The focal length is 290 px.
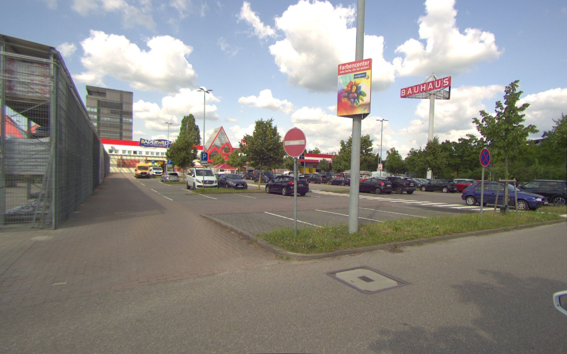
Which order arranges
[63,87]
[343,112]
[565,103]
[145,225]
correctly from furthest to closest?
[565,103] > [63,87] > [145,225] > [343,112]

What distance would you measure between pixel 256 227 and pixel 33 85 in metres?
7.26

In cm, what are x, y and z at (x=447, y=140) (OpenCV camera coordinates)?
(2253, -513, 4054)

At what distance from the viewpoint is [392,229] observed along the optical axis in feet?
23.4

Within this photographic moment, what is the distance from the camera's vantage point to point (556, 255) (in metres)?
5.77

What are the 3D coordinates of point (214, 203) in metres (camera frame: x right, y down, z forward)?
(-3.29, 1.10, 13.46)

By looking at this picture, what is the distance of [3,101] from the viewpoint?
318 inches

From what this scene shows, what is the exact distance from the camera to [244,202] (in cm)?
1439

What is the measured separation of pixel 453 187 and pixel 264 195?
23495 mm

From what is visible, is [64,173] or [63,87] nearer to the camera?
[63,87]

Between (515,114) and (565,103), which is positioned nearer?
(515,114)

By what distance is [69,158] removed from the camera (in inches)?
403

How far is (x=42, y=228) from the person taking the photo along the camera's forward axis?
719 cm

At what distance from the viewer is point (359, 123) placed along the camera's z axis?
6.68 metres

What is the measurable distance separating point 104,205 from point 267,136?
540 inches

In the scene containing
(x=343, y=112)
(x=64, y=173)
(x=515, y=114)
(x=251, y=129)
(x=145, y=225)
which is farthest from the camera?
(x=251, y=129)

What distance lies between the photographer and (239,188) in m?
23.4

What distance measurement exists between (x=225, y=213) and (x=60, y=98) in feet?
19.4

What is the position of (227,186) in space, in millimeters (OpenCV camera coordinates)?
(-4816, 570, 24162)

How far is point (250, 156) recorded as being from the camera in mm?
24006

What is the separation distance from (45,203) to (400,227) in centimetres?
958

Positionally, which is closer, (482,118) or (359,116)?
(359,116)

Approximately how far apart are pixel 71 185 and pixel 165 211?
373 cm
